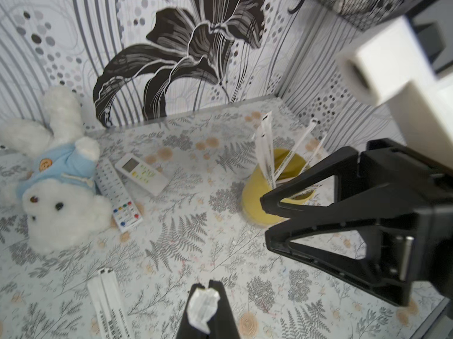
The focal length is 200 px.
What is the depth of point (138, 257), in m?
0.403
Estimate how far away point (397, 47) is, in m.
0.090
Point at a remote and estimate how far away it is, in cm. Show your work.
Position in the image: (133, 167)
Edge pixels: (121, 159), (163, 188)
Size in pixels = sqrt((163 - 121)^2 + (188 - 159)^2) = 51 px
Physical size: about 12.9 cm
Depth = focal length * physical size / size in pixels = 200 * 12.9 / 51 = 50.6 cm
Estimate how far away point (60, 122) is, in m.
0.408
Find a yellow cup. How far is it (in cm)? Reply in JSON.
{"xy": [257, 187], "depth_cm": 39.3}
